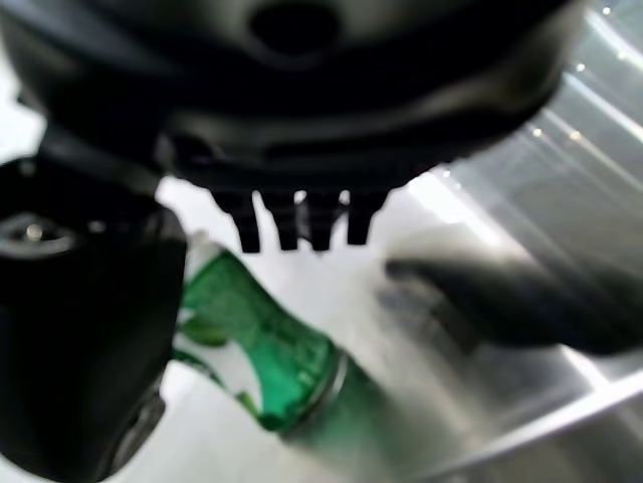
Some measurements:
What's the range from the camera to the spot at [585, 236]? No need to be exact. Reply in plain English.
Looks like 5 inches.
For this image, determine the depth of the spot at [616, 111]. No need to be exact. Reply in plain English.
I'd say 6 inches.
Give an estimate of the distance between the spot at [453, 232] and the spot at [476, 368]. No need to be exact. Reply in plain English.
Just about 3 inches.
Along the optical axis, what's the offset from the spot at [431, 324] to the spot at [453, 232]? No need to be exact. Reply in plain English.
By about 1 inch.
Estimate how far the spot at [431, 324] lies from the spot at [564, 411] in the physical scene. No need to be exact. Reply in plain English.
I'd say 2 inches.
